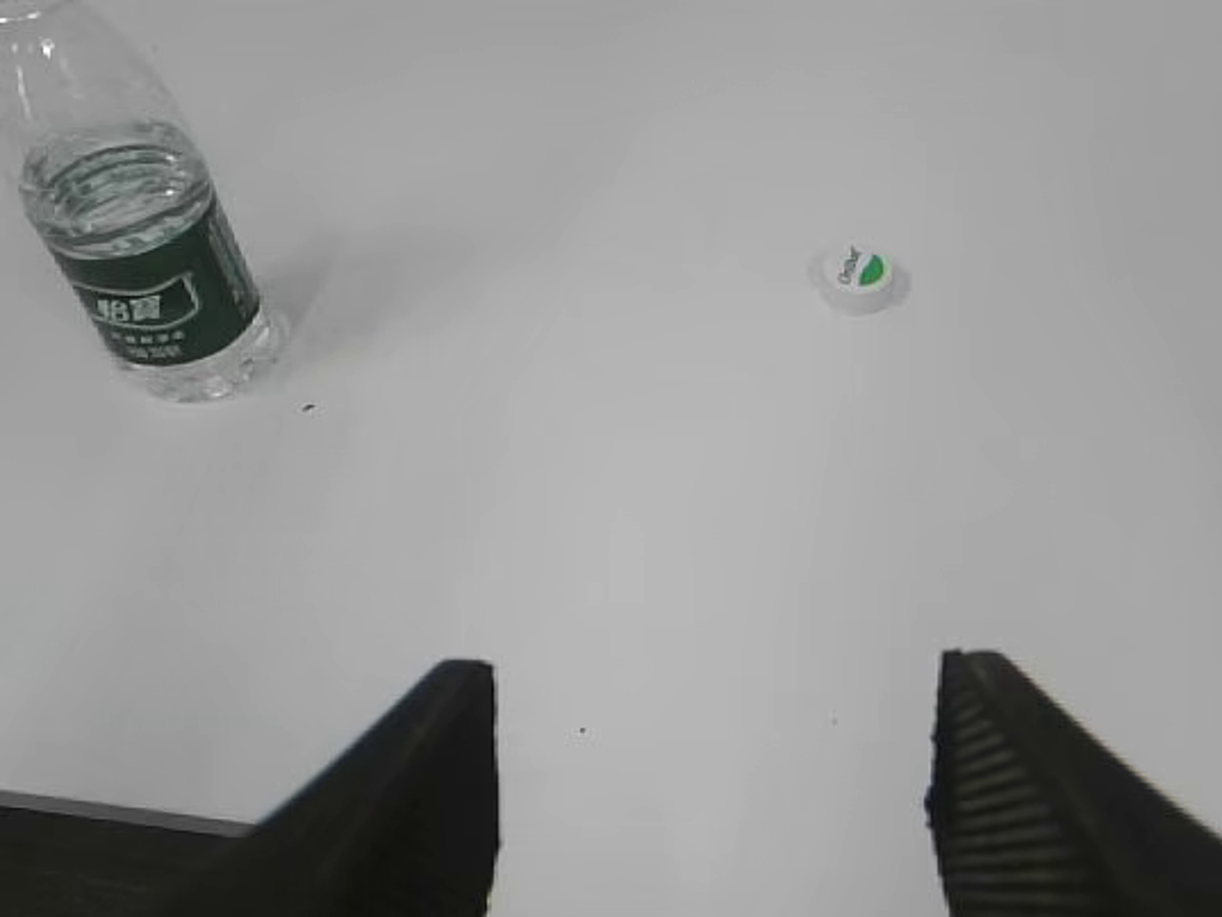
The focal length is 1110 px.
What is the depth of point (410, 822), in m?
0.089
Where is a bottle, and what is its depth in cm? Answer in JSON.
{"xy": [103, 160], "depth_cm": 35.6}
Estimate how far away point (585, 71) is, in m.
0.567
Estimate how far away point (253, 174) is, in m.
0.514
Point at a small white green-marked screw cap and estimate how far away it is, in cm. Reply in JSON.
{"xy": [852, 274], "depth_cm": 48.1}
